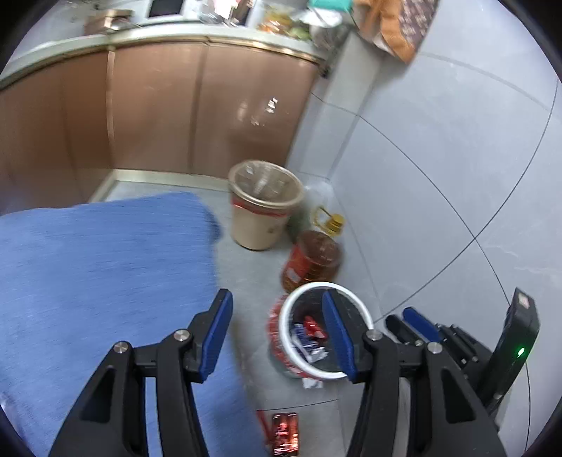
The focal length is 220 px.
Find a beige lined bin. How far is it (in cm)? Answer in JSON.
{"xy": [263, 207], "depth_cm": 66.7}
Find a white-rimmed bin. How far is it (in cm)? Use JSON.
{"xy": [299, 362], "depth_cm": 37.9}
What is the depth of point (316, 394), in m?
0.543
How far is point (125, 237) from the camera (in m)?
0.239
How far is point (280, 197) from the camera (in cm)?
83.7
